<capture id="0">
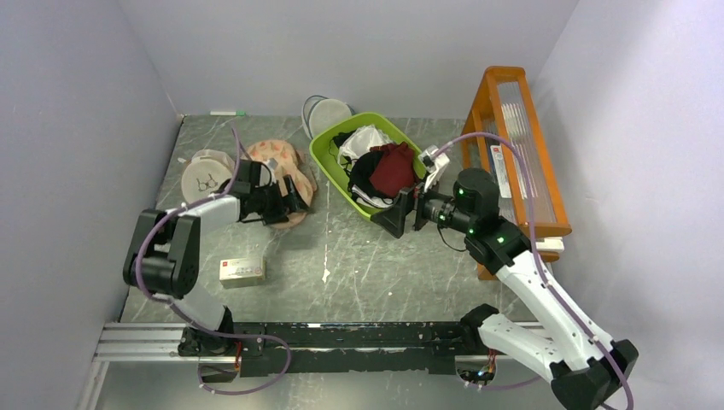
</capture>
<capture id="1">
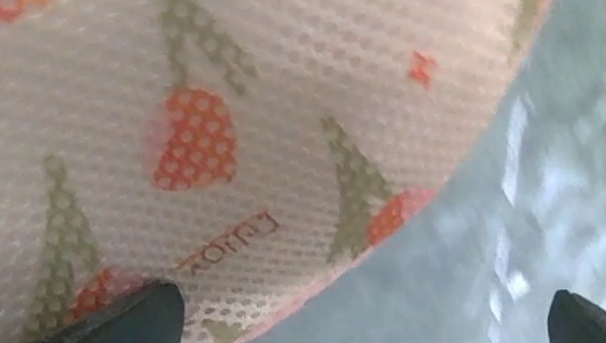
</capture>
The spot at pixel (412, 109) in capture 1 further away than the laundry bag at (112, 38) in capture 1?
Yes

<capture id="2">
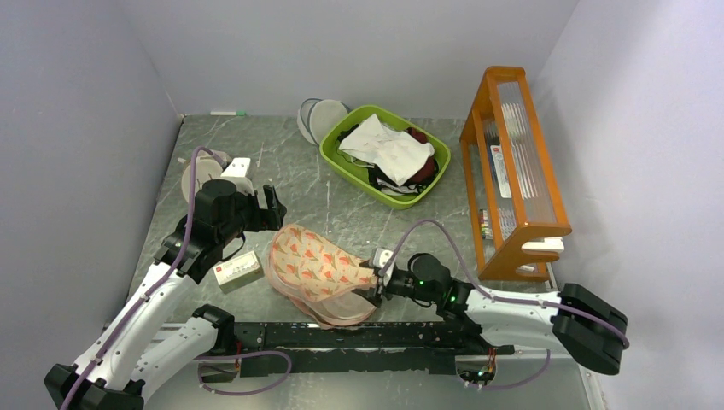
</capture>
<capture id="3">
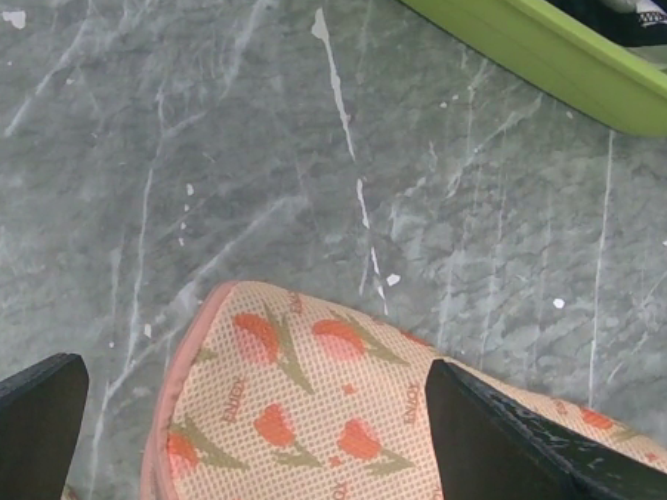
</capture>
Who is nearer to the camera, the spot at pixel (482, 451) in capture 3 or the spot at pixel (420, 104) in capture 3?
The spot at pixel (482, 451) in capture 3

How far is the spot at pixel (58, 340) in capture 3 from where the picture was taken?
Around 317 millimetres

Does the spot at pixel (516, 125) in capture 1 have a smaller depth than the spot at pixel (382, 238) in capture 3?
Yes

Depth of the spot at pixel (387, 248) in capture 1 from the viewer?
Around 192 millimetres

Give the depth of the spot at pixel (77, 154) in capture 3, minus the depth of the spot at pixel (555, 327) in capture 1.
205 millimetres

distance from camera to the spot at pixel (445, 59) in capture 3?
Around 430 millimetres

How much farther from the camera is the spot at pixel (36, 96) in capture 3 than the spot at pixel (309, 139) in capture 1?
209 millimetres

